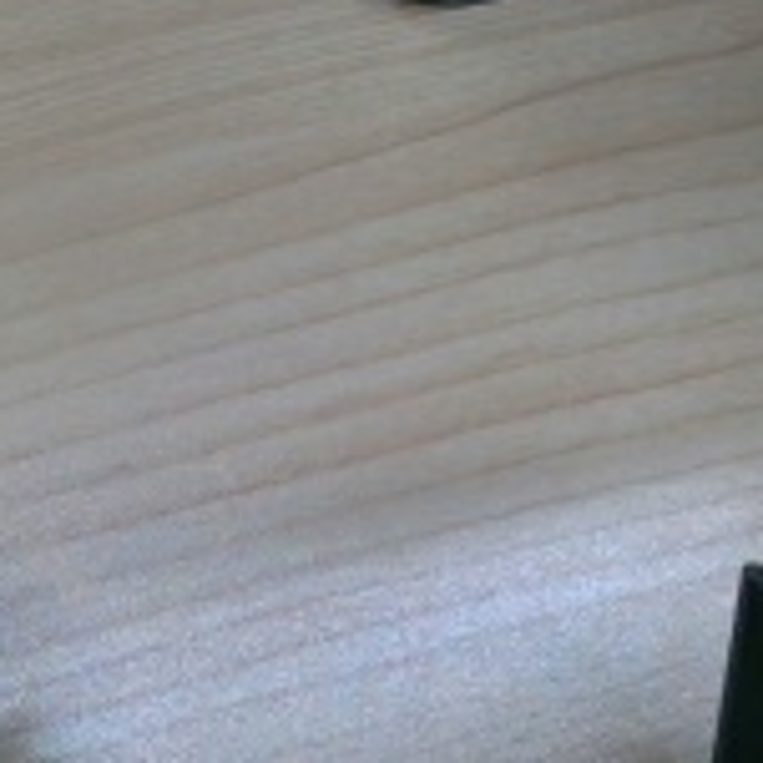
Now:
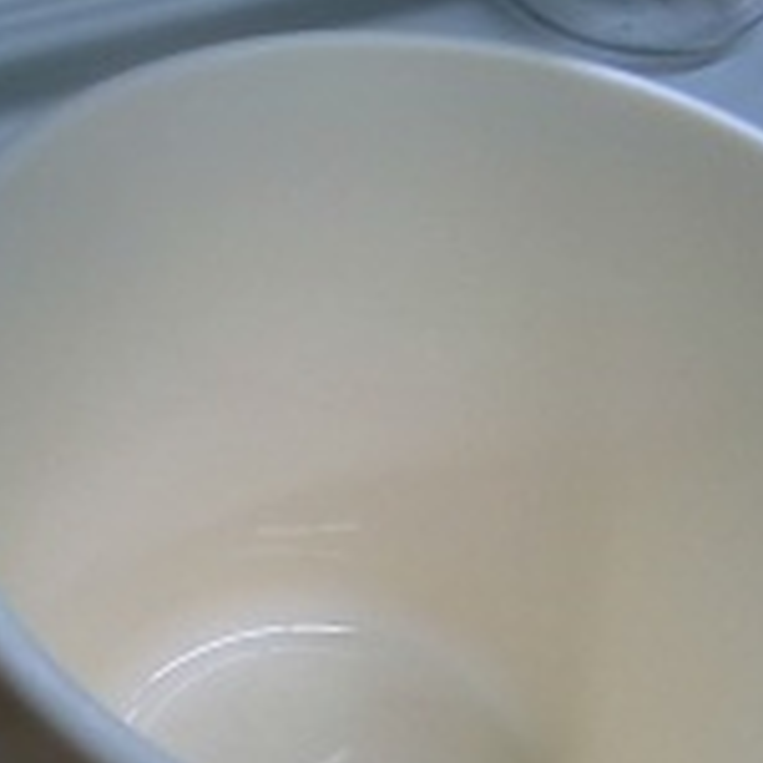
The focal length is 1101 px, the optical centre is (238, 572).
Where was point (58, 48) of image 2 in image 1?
out of view
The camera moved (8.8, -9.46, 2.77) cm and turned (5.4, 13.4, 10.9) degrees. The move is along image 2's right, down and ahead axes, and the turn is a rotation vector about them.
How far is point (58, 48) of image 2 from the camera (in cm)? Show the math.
In image 1: out of view, so can't triangulate
Estimated depth ≈ 22.9 cm
